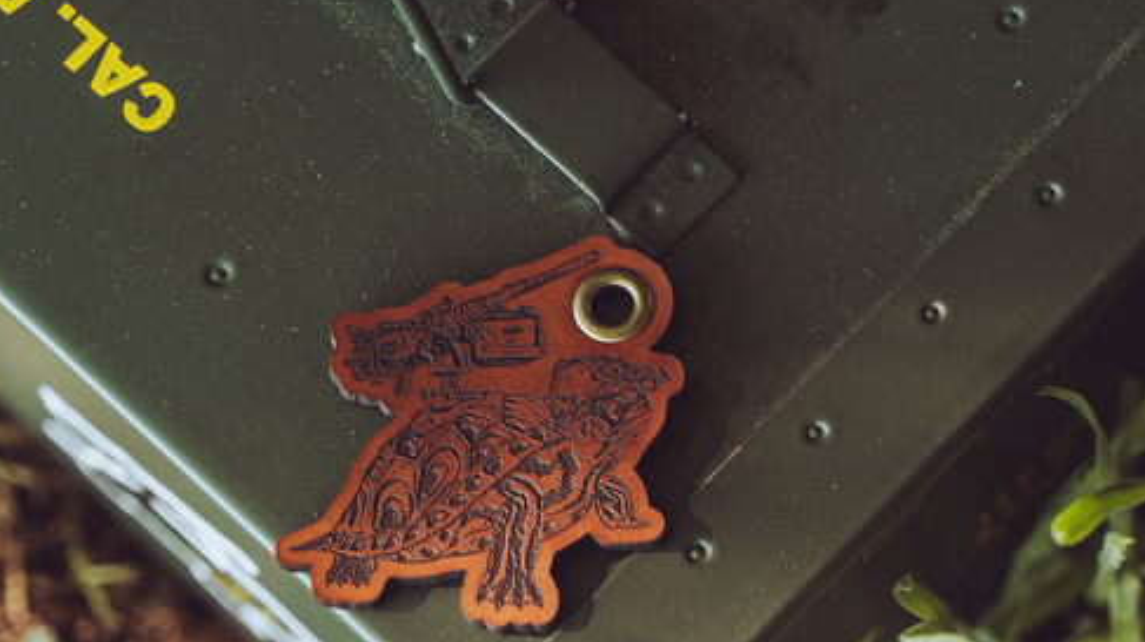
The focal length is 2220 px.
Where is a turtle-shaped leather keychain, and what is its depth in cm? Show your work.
Location: (497, 431)
Opposite edges: (339, 603), (654, 264)
Apparent size = sqrt((654 - 339)^2 + (603 - 264)^2) = 463 px
Physical size ≈ 7.3 cm
Depth = focal length * physical size / apparent size = 2220 * 7.3 / 463 = 35.0 cm
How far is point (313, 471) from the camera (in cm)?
35.6
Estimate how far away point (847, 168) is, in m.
0.361
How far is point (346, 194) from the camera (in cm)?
36.4
